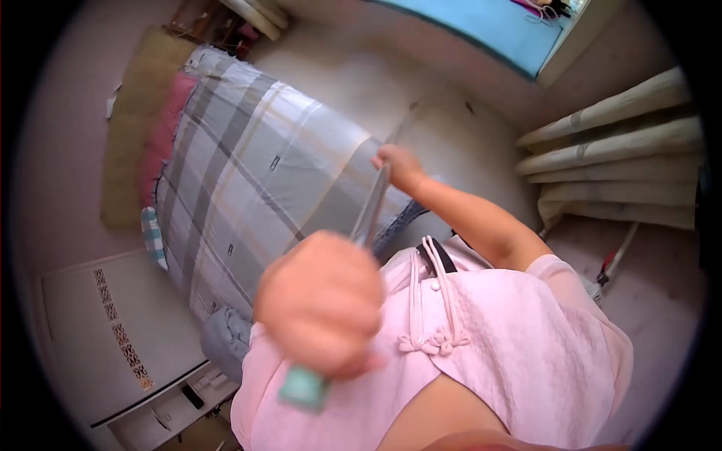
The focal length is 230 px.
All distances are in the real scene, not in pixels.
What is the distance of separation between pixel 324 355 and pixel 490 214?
0.334 m

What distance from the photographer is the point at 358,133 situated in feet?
2.648

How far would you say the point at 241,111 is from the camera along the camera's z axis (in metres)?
0.993

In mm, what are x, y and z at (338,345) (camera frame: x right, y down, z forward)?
(-10, 55, 89)

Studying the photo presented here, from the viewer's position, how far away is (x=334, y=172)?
2.737 feet

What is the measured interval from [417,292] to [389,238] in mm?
570

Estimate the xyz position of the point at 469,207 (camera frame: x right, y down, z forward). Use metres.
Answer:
(0.179, -0.019, 0.356)

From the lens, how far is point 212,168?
112.2 centimetres

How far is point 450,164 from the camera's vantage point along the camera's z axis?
4.208 ft

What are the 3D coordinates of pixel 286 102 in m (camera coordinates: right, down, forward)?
(-0.342, -0.525, 0.910)

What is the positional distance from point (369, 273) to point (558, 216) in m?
1.236

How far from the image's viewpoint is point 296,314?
10.0cm

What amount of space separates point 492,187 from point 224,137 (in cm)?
155.8

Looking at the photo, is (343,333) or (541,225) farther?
(541,225)

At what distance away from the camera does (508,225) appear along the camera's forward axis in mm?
294

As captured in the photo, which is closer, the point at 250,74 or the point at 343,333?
the point at 343,333

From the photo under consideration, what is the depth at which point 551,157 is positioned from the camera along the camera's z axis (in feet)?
2.155

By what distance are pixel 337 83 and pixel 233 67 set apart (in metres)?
0.711

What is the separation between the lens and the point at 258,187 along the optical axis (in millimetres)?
1002

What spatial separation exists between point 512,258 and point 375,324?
0.274 m
